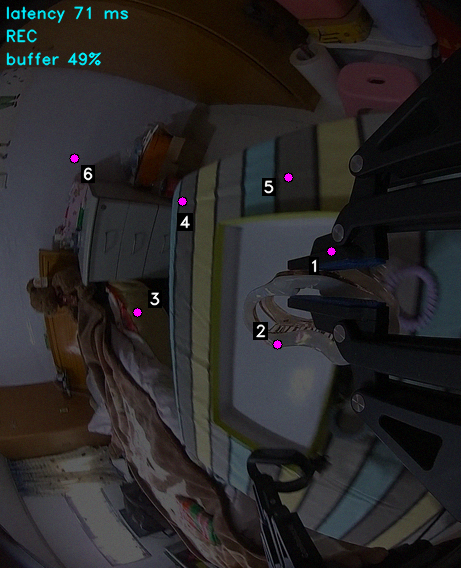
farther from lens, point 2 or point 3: Point 3
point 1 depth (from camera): 77 mm
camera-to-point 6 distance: 868 mm
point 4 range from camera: 374 mm
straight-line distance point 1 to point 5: 183 mm
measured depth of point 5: 224 mm
